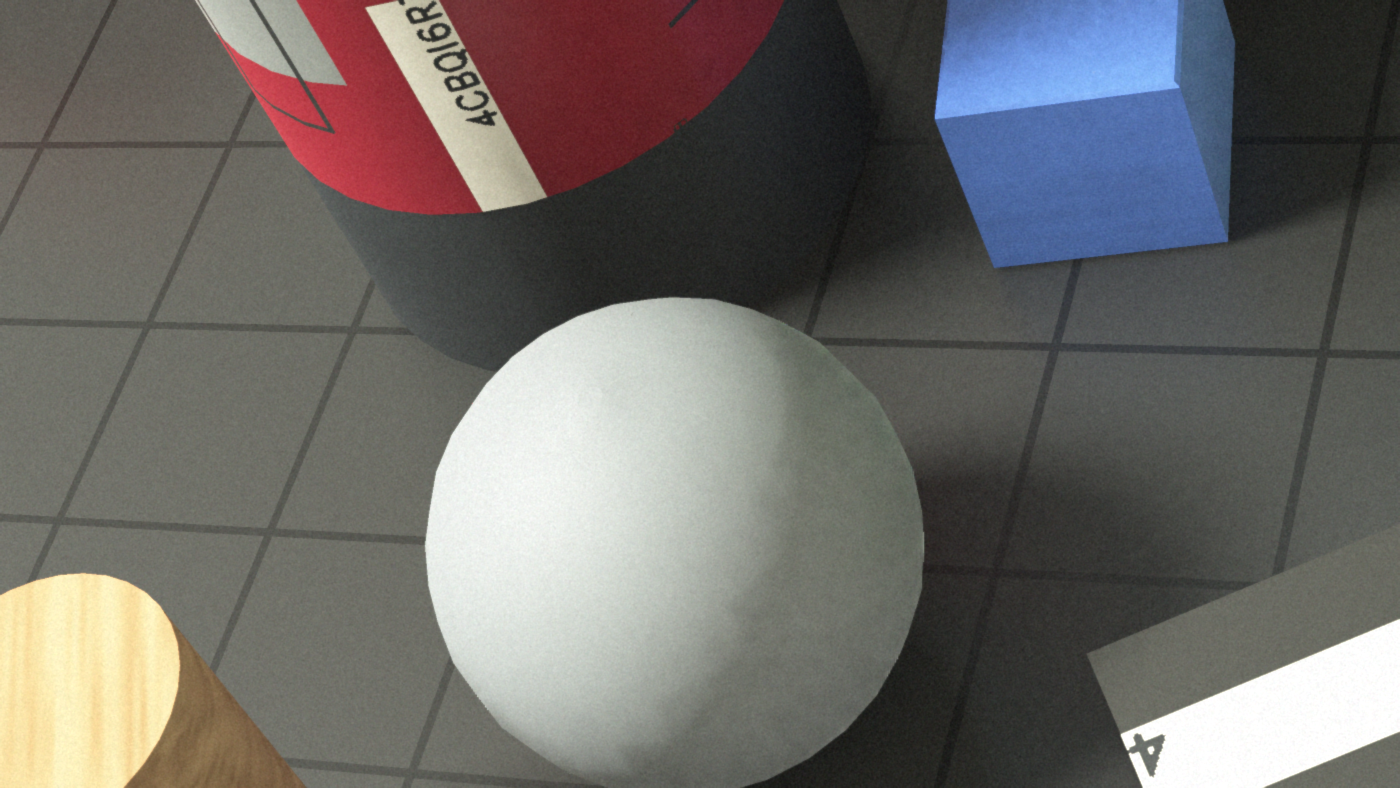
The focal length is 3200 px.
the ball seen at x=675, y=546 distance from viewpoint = 39.6 cm.
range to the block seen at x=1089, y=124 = 45.7 cm.
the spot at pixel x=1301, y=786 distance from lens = 39.5 cm.
